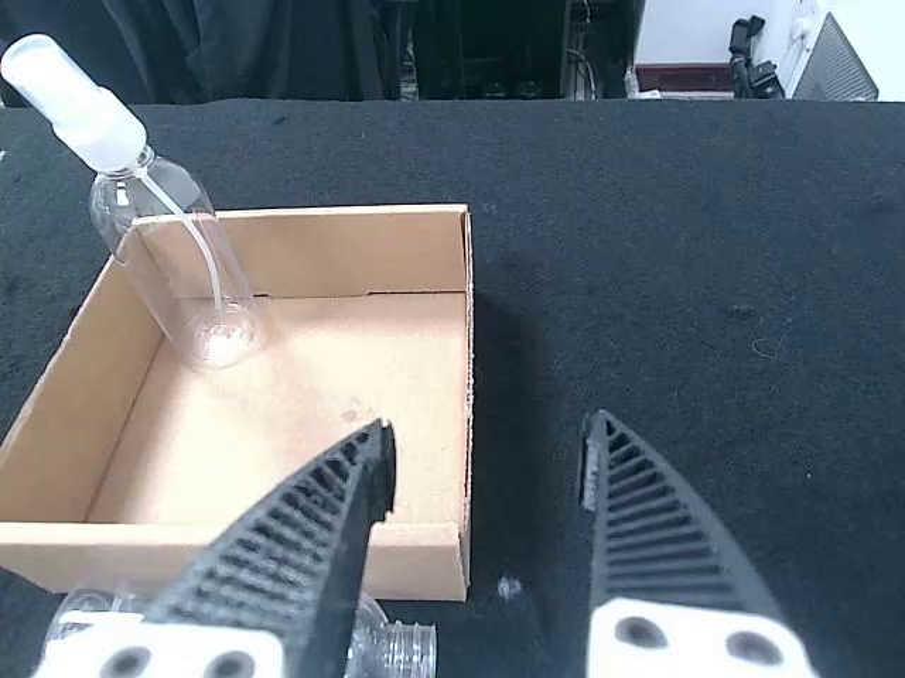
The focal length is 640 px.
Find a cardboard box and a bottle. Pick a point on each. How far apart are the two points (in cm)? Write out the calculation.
Cardboard box: at (133, 452), depth: about 25.4 cm
Bottle: at (152, 211), depth: about 21.9 cm
Gap in the image plane: about 9.2 cm
Depth gap = 25.4 - 21.9 = 3.5 cm
Straight-line distance = sqrt(gap in the image plane^2 + depth gap^2) = sqrt(9.2^2 + 3.5^2) = 9.8 cm
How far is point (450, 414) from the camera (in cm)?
25.2
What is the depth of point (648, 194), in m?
0.325
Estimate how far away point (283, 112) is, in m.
0.397
